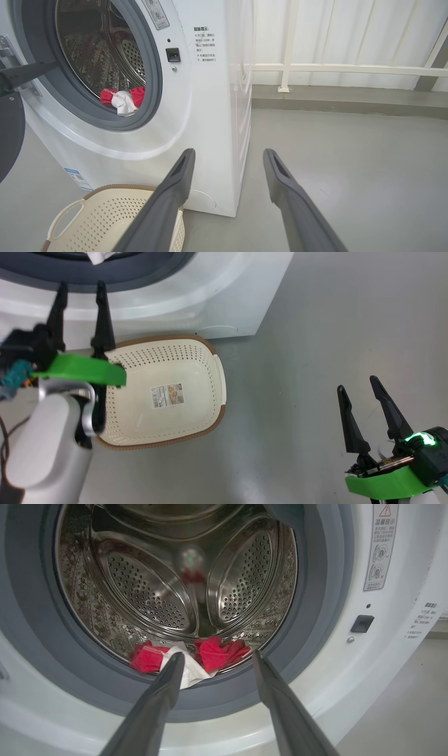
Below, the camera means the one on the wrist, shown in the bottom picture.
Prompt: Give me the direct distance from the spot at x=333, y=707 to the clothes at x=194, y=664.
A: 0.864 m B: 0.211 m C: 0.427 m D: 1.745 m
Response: B: 0.211 m

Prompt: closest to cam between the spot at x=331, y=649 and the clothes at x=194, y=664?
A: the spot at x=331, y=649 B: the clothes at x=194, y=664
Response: A: the spot at x=331, y=649

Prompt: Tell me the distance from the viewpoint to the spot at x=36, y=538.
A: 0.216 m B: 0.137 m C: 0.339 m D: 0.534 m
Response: B: 0.137 m

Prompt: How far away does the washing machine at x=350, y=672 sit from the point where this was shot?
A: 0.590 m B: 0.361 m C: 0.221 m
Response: C: 0.221 m

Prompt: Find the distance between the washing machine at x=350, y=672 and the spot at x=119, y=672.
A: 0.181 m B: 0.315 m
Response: B: 0.315 m

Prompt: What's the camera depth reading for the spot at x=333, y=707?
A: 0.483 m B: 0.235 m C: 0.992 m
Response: B: 0.235 m

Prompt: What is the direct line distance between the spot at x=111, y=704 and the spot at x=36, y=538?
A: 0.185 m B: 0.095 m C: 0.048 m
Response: A: 0.185 m

